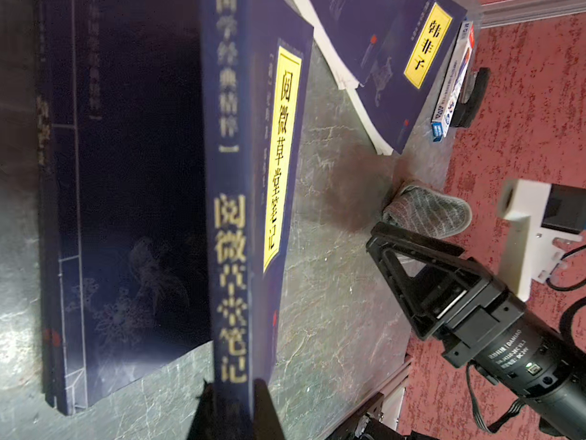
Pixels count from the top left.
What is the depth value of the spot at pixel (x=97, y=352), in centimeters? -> 13.1 centimeters, roughly.
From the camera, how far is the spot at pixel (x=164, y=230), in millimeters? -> I'd say 152 millimeters.
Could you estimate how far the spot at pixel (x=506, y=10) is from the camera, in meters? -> Looks like 0.751 meters.
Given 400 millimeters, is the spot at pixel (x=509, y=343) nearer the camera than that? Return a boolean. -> true
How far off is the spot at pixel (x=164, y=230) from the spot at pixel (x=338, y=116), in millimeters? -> That's roughly 226 millimeters.
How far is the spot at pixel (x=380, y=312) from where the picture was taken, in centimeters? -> Approximately 55.9 centimeters.
